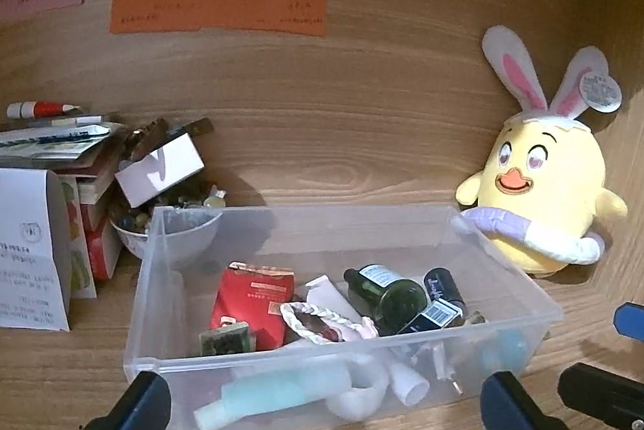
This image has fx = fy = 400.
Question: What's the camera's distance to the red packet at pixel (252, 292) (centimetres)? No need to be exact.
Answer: 29 cm

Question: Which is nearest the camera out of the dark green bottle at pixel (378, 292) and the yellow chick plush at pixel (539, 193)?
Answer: The dark green bottle

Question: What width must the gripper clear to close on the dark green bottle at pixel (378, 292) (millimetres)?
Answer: 39 mm

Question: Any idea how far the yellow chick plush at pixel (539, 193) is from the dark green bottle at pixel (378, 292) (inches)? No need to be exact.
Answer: 8 in

